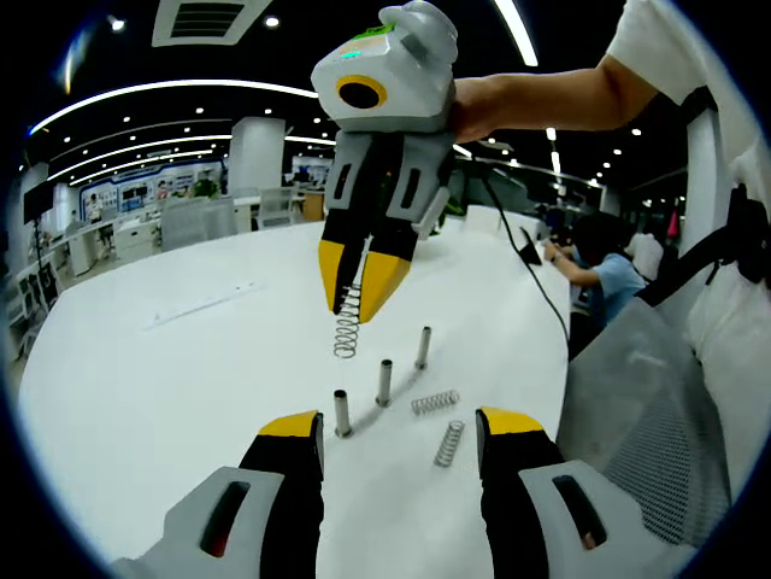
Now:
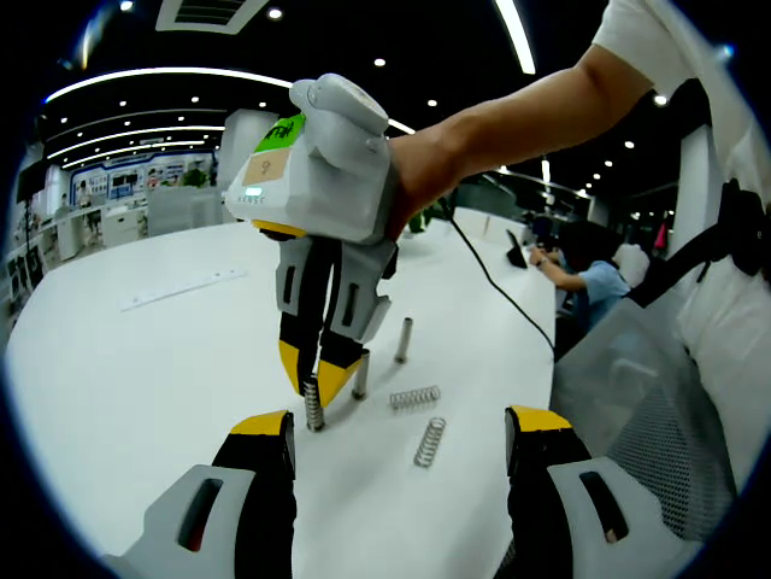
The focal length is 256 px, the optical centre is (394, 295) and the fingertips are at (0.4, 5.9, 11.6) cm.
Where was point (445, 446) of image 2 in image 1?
[463, 447]
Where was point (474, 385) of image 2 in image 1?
[491, 387]
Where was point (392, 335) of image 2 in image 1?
[412, 342]
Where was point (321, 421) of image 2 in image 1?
[348, 427]
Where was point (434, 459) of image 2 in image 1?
[453, 460]
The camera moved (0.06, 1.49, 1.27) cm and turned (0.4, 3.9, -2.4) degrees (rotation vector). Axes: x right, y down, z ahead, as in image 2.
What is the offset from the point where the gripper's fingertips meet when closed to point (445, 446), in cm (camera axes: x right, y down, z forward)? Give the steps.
Same point in image 1: (463, 447)
Lens distortion: too large to triangulate
Depth by eye ≈ 20.3 cm
Right of the camera ≈ 4.7 cm
Down from the camera ≈ 14.0 cm
Offset = (right, down, depth) − fingertips = (4.7, 14.0, 20.3) − (0.4, 5.9, 11.6) = (4.3, 8.1, 8.7) cm
Between the fingers? no
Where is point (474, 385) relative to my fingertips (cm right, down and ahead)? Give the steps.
Same point in image 1: (491, 387)
Lens distortion: small
Without the rotation = (491, 387) rotated by (-0.4, -3.9, 2.4) degrees = (468, 390)
Parallax in x = 468 − 474 = -6 px, too small to triangulate
Depth by eye ≈ 28.9 cm
Right of the camera ≈ 9.7 cm
Down from the camera ≈ 11.1 cm
Offset = (right, down, depth) − fingertips = (9.7, 11.1, 28.9) − (0.4, 5.9, 11.6) = (9.3, 5.2, 17.3) cm
Between the fingers? no
